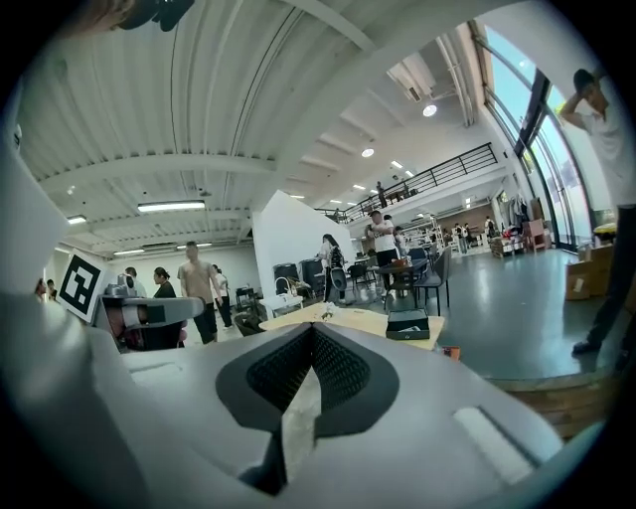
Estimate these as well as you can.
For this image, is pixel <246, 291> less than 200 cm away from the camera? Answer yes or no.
no

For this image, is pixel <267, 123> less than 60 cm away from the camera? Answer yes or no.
no

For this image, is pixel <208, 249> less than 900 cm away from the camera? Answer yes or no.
yes

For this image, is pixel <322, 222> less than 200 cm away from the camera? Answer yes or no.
no

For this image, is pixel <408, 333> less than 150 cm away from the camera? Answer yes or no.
yes

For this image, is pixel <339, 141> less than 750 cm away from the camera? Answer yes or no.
yes

